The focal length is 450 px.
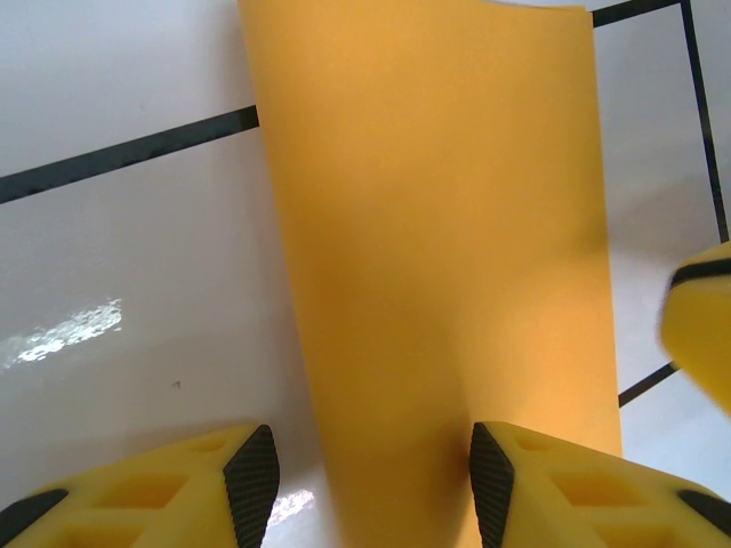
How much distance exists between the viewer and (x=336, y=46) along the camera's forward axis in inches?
3.24

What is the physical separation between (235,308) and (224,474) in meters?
0.03

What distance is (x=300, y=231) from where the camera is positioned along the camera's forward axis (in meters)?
0.09

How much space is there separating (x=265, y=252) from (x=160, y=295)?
2.1cm

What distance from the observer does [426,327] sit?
3.79 inches

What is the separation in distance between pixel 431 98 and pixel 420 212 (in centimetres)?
2.3

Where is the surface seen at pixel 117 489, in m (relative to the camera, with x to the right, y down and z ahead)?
(-0.036, 0.031, 0.066)

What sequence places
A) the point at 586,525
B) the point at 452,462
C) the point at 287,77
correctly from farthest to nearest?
the point at 452,462 > the point at 287,77 > the point at 586,525

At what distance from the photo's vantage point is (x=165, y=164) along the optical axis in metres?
0.08

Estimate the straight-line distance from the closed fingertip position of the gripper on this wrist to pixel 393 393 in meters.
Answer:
0.01

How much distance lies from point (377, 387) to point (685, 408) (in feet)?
0.35

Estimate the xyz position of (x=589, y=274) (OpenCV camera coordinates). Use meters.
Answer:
(0.059, -0.001, 0.117)

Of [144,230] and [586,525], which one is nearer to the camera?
[586,525]

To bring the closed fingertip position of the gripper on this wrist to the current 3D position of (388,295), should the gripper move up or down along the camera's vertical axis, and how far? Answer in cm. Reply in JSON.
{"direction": "up", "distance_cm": 3.0}

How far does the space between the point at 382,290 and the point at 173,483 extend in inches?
1.95

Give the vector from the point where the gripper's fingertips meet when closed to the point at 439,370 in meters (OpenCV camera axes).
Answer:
(0.015, -0.014, 0.004)

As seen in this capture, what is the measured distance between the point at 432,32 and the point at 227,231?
57mm

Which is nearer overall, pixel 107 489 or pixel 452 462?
pixel 107 489

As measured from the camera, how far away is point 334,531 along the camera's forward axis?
100 millimetres

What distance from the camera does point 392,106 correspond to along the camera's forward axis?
8.8 centimetres

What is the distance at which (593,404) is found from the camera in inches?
4.78

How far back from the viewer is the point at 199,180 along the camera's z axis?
84mm

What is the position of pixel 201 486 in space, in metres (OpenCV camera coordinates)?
(-0.023, 0.030, 0.065)

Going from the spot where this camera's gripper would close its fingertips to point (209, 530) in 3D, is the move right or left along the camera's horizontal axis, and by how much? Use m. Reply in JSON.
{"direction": "left", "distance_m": 0.023}

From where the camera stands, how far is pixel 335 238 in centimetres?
8.7

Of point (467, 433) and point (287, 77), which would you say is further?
point (467, 433)

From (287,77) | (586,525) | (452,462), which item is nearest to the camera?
(586,525)
